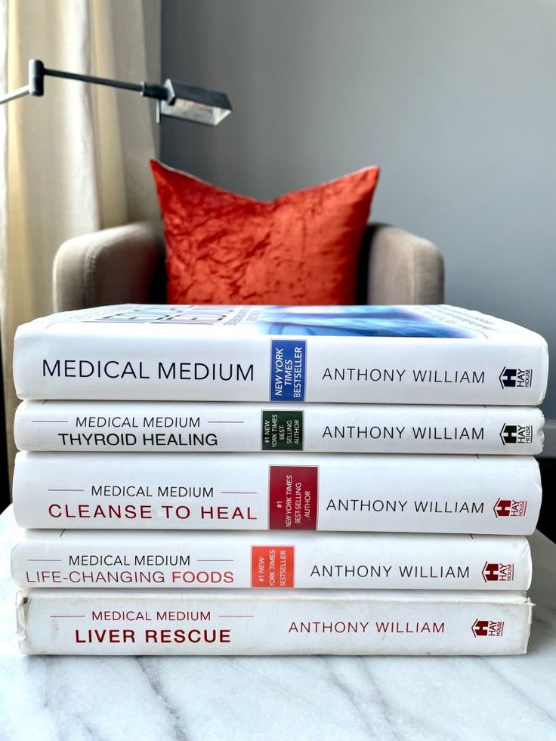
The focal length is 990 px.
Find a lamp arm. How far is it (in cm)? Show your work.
Position in the image: (112, 84)
Endpoints: (44, 70), (166, 93)
Apparent span = sqrt((166 - 44)^2 + (93 - 70)^2) = 124 px
Actual span ≈ 20.7 cm
Distance from the camera = focal length * actual span / apparent span = 990 * 20.7 / 124 = 165.3 cm
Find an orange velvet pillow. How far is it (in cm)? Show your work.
Position in the image: (264, 242)
Endpoints: (166, 242), (361, 237)
Apparent span = sqrt((361 - 166)^2 + (242 - 237)^2) = 195 px
Actual span ≈ 42.5 cm
Distance from the camera = focal length * actual span / apparent span = 990 * 42.5 / 195 = 215.8 cm
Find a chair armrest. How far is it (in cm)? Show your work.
Position in the image: (110, 268)
Endpoints: (53, 283), (163, 253)
Apparent span = sqrt((163 - 53)^2 + (283 - 253)^2) = 114 px
Actual span ≈ 21.7 cm
Distance from the camera = focal length * actual span / apparent span = 990 * 21.7 / 114 = 188.4 cm
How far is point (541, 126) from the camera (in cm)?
287.8
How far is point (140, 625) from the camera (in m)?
1.169
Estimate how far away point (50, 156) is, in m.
2.274
